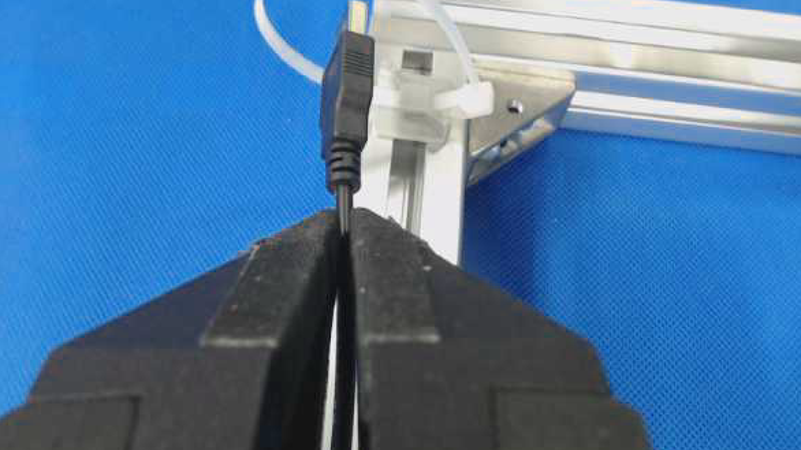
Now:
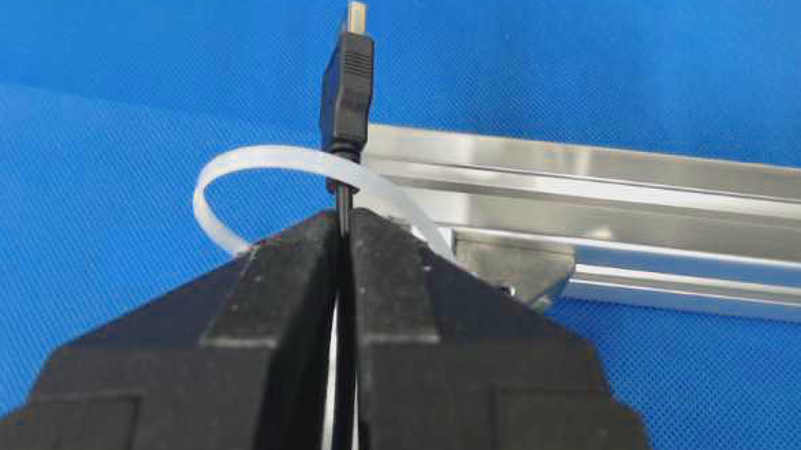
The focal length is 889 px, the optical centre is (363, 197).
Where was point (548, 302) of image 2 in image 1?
[549, 127]
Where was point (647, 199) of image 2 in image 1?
[638, 34]
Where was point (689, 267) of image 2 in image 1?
[674, 93]
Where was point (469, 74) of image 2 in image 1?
out of view
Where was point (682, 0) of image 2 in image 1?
out of view
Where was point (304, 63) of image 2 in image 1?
out of view
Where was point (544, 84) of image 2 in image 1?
out of view
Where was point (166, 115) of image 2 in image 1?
out of view
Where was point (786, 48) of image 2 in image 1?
out of view
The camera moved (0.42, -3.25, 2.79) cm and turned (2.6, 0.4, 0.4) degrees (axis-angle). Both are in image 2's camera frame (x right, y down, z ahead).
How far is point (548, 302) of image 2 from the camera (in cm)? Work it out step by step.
Match in image 1: (549, 127)
Lens distortion: small
Corrected for the turn = (549, 127) rotated by (-2.6, -0.4, -0.4) degrees = (542, 166)
Disparity in y = 166 - 302 = -136 px
Pixels from centre = 166 - 197 = -31 px
Depth = (focal length · move down - pixels from centre · move ahead) / disparity = (889 · (-3.25) - (-31) · 2.79) / (-136) = (-2889.25 - (-86.49)) / (-136) = -2802.76 / (-136) = 20.6 cm
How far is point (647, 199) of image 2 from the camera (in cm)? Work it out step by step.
Match in image 1: (638, 34)
Lens distortion: small
Corrected for the turn = (638, 34) rotated by (-2.6, -0.4, -0.4) degrees = (628, 74)
Disparity in y = 74 - 199 = -125 px
Pixels from centre = 74 - 197 = -123 px
Depth = (focal length · move down - pixels from centre · move ahead) / disparity = (889 · (-3.25) - (-123) · 2.79) / (-125) = (-2889.25 - (-343.17)) / (-125) = -2546.08 / (-125) = 20.4 cm
